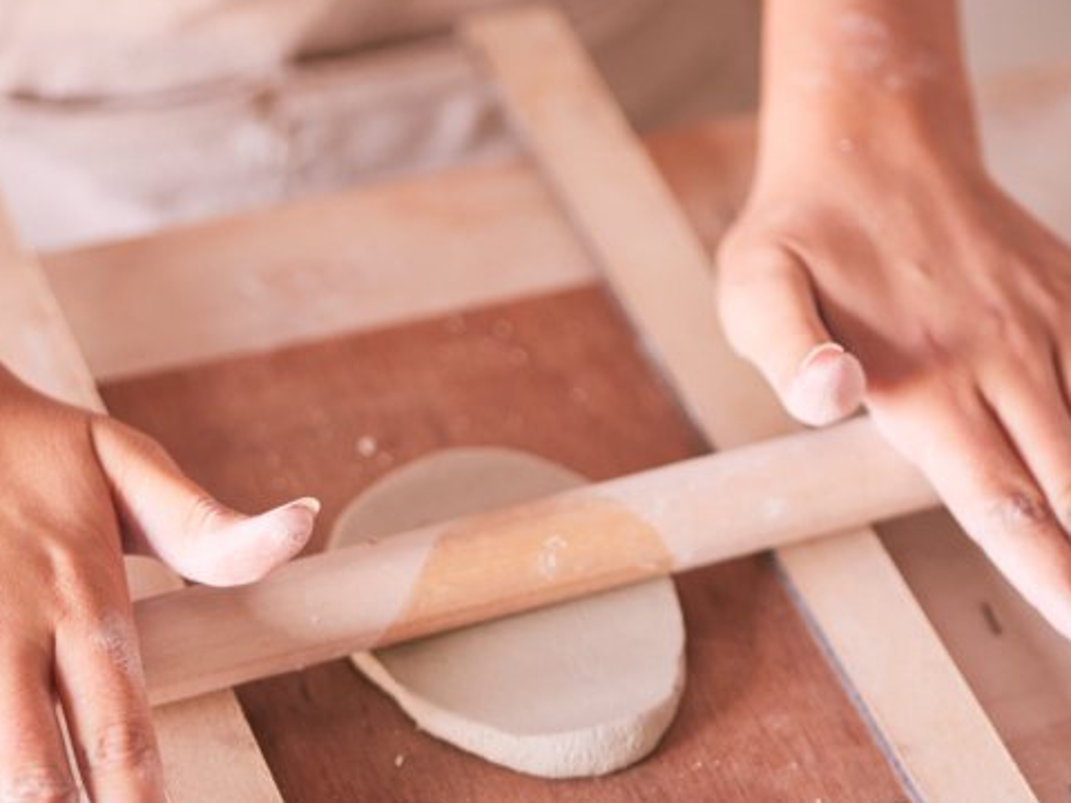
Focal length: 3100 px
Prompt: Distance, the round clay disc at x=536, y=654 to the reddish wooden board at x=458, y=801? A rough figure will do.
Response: 5 centimeters.

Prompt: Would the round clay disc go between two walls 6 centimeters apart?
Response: No.

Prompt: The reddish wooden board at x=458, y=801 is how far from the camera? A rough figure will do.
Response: 76 centimeters.

